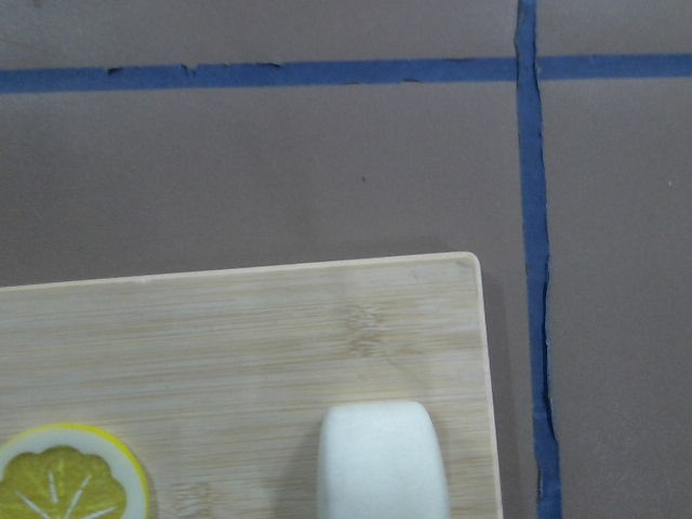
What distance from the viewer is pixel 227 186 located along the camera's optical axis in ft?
0.65

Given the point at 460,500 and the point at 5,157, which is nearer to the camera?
the point at 460,500

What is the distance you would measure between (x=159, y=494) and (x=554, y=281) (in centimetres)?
16.5

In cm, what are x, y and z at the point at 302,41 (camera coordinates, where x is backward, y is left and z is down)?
(-20.1, 1.8, -8.9)

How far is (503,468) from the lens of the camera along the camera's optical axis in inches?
7.50

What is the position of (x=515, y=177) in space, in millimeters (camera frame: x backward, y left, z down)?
(-199, -67, -33)

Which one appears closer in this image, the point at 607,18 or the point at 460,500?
the point at 460,500

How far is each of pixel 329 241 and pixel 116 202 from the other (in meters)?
0.08

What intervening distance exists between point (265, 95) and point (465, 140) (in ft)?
0.27

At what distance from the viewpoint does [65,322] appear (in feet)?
0.59

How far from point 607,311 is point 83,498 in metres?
0.20

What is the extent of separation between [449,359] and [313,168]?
0.293 ft

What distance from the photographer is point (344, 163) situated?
19.8cm

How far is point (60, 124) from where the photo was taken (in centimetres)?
19.8

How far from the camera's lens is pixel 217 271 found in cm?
18.2

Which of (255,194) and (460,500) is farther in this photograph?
(255,194)

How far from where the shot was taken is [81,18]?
7.92 inches

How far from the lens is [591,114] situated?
20.0cm

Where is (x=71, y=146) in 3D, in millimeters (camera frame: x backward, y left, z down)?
(-198, 108, -46)

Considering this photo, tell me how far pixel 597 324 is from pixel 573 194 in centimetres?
5.2

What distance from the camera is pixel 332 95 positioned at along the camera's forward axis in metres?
0.20
